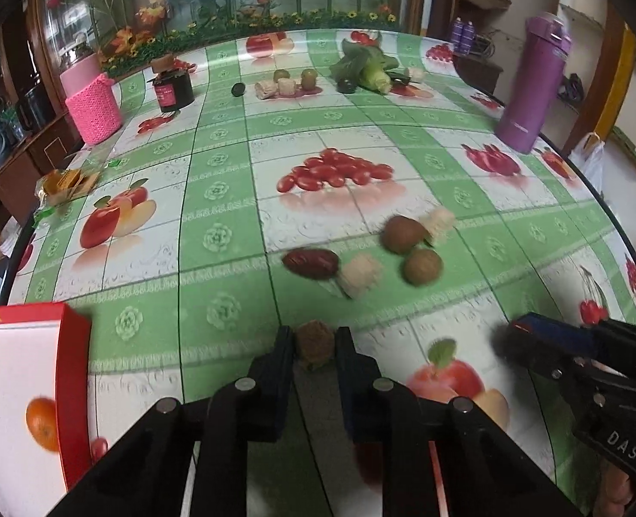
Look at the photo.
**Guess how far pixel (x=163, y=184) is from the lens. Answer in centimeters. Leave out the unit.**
20.0

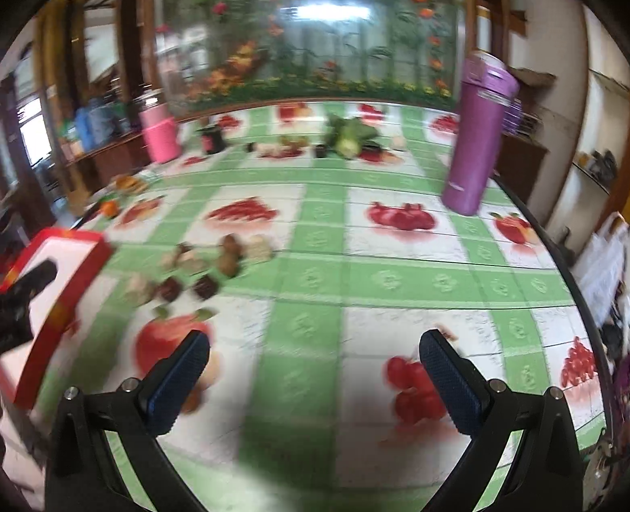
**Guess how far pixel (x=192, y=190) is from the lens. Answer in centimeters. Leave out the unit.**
36.0

